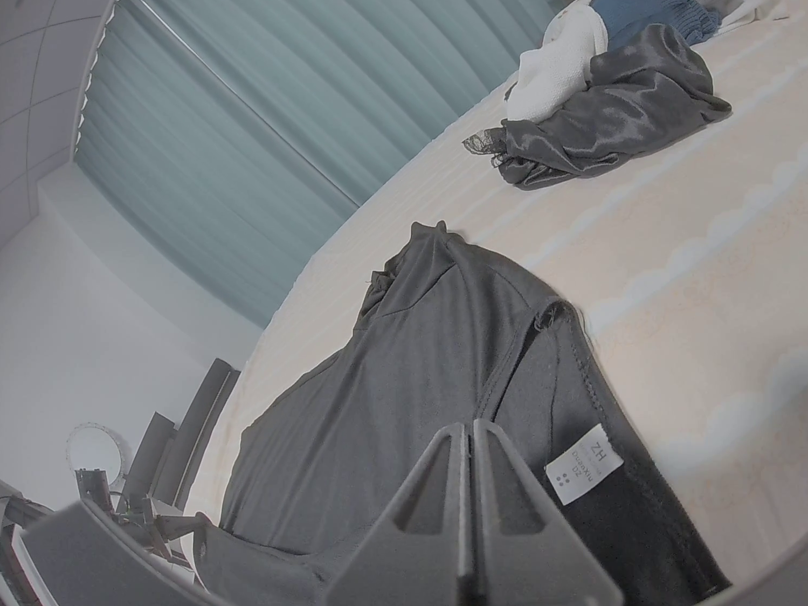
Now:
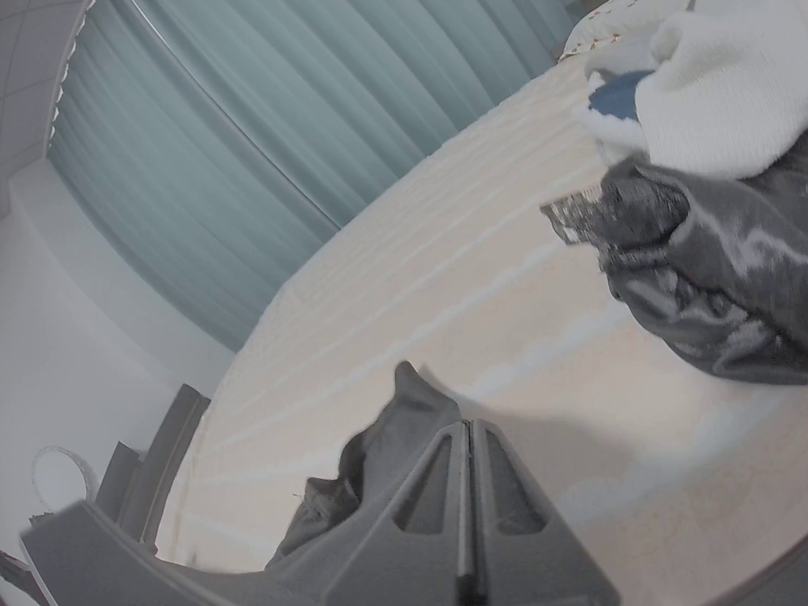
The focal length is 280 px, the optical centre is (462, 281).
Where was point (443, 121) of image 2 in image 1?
[445, 109]
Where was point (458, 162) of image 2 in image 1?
[454, 140]
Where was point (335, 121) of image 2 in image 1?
[352, 114]
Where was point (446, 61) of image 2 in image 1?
[444, 57]
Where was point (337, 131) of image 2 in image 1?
[354, 122]
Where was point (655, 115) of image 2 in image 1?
[513, 101]
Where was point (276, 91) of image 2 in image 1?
[299, 91]
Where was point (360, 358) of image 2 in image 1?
[391, 250]
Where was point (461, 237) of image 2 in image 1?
[450, 180]
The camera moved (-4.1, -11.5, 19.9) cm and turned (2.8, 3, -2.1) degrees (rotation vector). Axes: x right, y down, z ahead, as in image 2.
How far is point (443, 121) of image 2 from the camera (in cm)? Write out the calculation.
Same point in image 1: (445, 109)
Lens distortion: too large to triangulate
Estimated depth ~ 116.0 cm
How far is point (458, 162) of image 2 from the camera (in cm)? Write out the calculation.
Same point in image 1: (454, 140)
Lens distortion: too large to triangulate
Estimated depth ~ 56.5 cm
